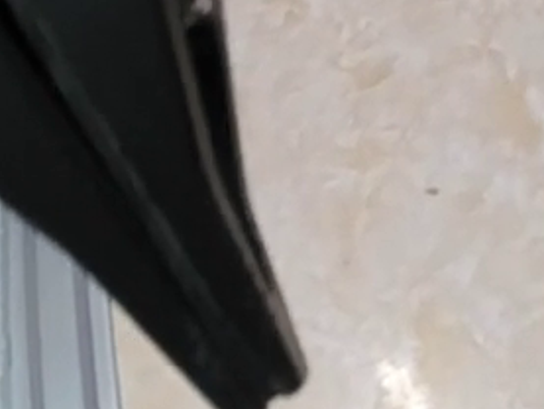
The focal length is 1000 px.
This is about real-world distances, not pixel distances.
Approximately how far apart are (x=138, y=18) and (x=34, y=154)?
0.023 meters

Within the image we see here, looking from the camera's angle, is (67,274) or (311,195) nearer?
(311,195)

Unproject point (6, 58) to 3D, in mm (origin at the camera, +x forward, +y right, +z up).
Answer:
(125, -34, 19)

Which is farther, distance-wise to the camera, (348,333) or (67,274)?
(67,274)

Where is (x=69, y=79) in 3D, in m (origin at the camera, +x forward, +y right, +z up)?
(0.129, -0.026, 0.016)

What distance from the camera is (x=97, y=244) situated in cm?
13.4

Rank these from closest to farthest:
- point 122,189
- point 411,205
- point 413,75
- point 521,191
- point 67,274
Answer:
point 122,189, point 521,191, point 411,205, point 413,75, point 67,274

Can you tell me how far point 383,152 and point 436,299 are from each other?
0.065m

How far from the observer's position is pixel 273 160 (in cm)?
39.3

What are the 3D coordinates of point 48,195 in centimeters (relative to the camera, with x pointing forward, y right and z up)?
(13.2, -3.0, 0.1)

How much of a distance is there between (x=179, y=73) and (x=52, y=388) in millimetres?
308

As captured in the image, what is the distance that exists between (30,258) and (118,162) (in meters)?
0.340

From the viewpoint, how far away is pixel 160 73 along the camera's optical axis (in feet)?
0.420

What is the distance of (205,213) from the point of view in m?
0.134

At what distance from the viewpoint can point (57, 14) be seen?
0.408 feet

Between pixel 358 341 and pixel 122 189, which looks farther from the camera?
pixel 358 341

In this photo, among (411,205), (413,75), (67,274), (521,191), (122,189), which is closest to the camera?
(122,189)

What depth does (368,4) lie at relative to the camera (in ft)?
1.311

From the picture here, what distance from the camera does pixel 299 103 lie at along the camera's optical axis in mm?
399

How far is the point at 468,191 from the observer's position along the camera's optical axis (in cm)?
33.0

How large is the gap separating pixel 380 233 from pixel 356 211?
15 mm

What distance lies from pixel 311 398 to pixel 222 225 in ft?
0.682

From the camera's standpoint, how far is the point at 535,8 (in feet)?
1.136
